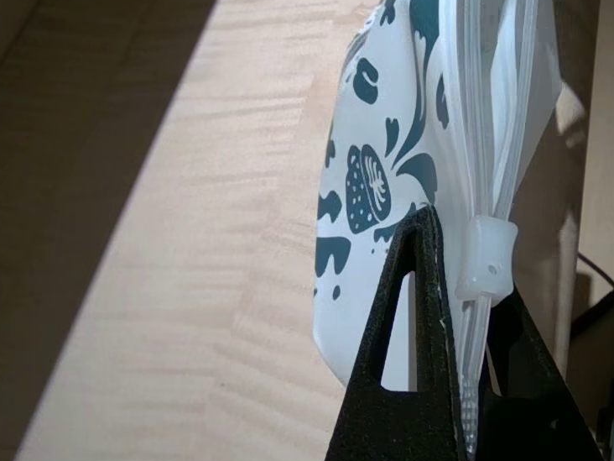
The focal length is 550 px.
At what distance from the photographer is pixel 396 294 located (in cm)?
10.3

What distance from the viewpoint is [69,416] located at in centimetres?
24.6

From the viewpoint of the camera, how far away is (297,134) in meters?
0.268

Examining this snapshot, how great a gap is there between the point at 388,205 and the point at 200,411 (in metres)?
0.128

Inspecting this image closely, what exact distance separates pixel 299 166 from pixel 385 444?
0.198 m

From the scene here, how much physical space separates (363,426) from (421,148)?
0.237 feet

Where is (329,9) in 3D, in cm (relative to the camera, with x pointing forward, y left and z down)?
(29.8, -1.3, -11.9)

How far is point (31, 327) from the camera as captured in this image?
27.7cm

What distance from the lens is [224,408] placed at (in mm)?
220

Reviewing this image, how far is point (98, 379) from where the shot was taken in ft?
0.816

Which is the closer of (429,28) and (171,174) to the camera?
(429,28)

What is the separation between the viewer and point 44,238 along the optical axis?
0.301 m

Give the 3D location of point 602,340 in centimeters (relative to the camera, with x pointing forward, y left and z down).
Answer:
(85.3, -50.1, 18.7)

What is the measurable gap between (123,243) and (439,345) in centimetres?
22.3

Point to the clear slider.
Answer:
(485, 257)

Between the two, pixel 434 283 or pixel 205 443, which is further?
pixel 205 443

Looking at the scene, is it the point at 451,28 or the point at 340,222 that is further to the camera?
the point at 340,222

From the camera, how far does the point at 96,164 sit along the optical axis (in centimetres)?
31.1
